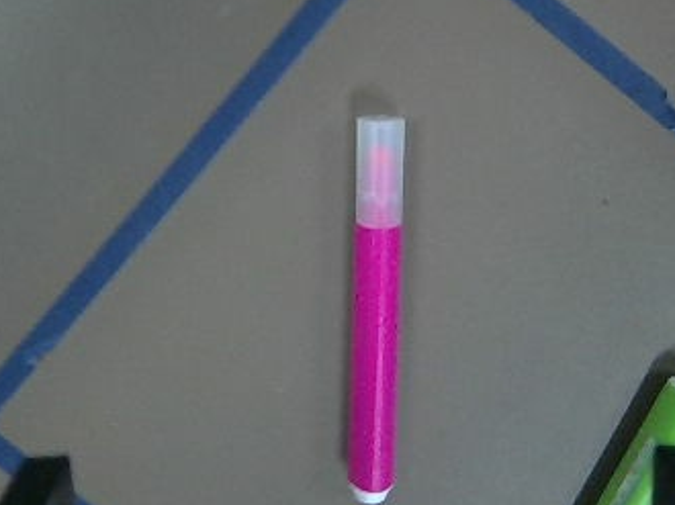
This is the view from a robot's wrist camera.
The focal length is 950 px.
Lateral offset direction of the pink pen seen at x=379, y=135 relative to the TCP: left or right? Right, I think.
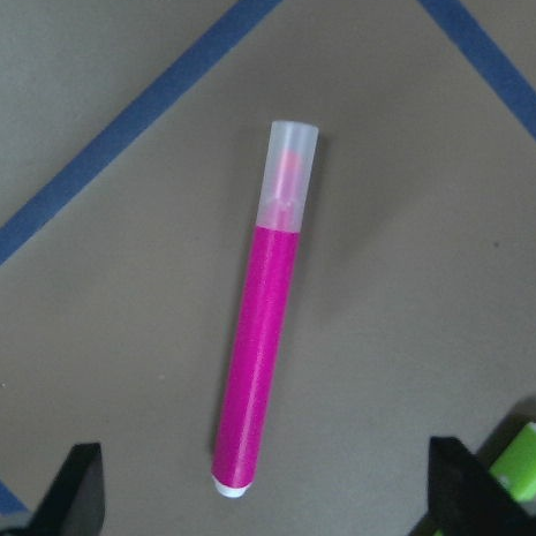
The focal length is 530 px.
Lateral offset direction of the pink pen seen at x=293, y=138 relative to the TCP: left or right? Right, I think.
